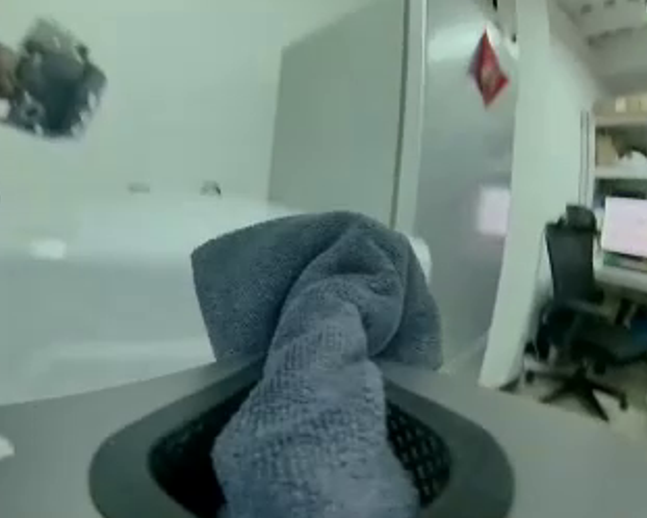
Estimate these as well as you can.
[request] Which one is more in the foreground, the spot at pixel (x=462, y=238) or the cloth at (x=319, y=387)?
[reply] The cloth at (x=319, y=387)
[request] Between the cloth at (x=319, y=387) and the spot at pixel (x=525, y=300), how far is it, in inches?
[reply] 72.6 inches
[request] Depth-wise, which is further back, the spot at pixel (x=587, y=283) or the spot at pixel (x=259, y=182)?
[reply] The spot at pixel (x=587, y=283)
